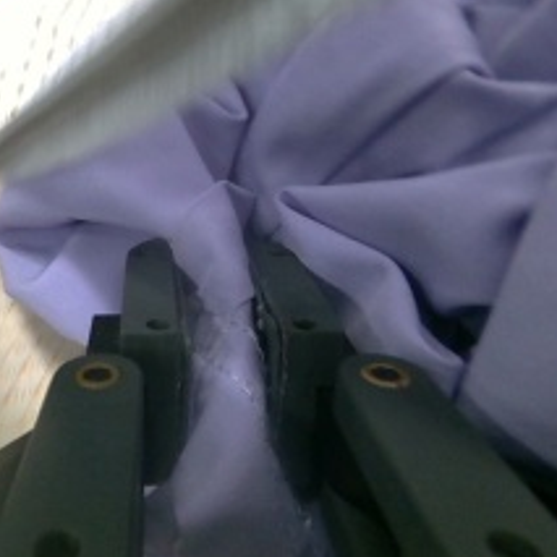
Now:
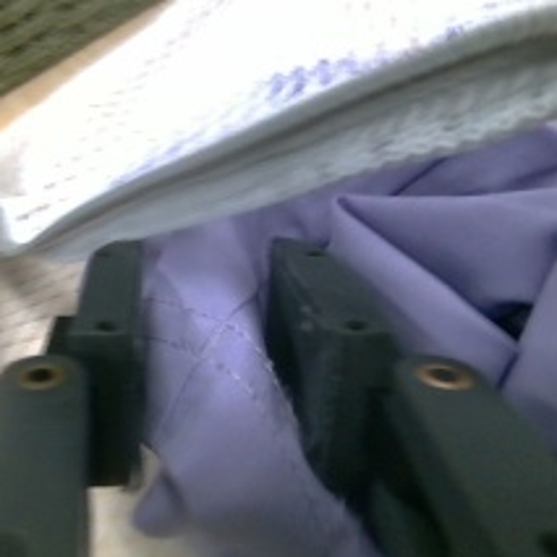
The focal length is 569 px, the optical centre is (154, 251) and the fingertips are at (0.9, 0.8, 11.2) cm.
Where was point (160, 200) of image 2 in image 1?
[110, 97]
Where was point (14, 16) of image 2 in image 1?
out of view
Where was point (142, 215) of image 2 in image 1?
[92, 120]
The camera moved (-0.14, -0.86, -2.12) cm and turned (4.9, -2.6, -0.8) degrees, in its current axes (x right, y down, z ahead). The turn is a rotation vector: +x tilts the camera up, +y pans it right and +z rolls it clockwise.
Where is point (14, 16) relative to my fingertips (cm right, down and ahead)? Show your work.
In image 1: out of view, so can't triangulate
Depth ≈ 24.1 cm
Right of the camera = (x - centre x) * depth / focal length = (14 - 154) * 24.1 / 569 = -5.9 cm
Down from the camera = (y - centre y) * depth / focal length = (16 - 251) * 24.1 / 569 = -10.0 cm
Offset = (right, down, depth) - fingertips = (-5.9, -10.0, 24.1) - (0.9, 0.8, 11.2) = (-6.8, -10.8, 12.9) cm
If I closed now, would that point be between the fingertips? no
